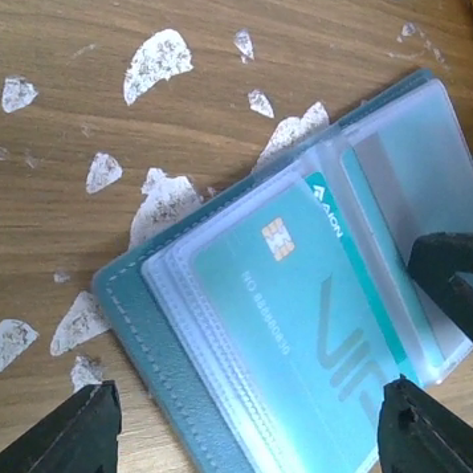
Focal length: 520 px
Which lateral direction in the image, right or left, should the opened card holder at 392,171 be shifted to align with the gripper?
left
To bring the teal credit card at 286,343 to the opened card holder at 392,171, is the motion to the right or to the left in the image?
right
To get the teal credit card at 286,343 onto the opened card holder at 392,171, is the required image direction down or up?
up
